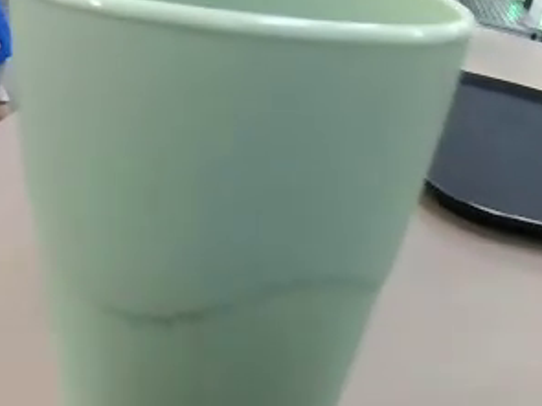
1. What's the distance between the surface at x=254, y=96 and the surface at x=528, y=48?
about 985 millimeters
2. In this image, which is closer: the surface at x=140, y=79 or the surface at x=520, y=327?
the surface at x=140, y=79
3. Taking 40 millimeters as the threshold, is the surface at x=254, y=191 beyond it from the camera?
yep
